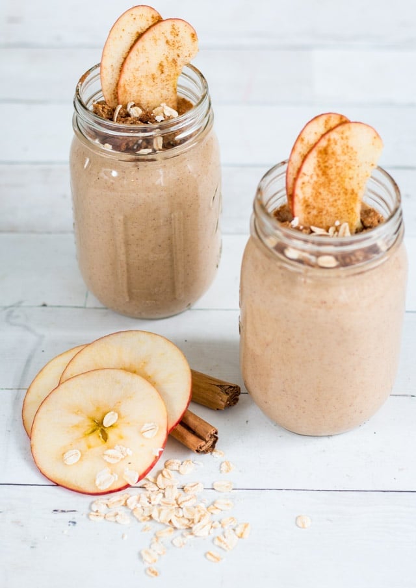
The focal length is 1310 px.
- How far away from the viewer does the jar mouth at (327, 244) sit? Answer in inches.
= 23.7
- What's the 3D distance the jar mouth at (327, 244) to the cinnamon stick at (214, 391)? Answer in inches.
= 5.4
- Quick one: depth of the glass mason jar at (322, 313)? Answer in inches.
= 24.3
- What's the distance to the cinnamon stick at (214, 391) from the camera position? Answer in inches.
= 27.6
- Give me the range from the camera to the apple slice at (99, 431). Answer in inches.
= 26.1
- Q: distance between the apple slice at (99, 431) and the glass mason jar at (322, 313)? Answer in inches.
= 5.2
- Tell me how far it is between pixel (345, 387) and pixel (403, 504). Answer in inches.
= 2.7
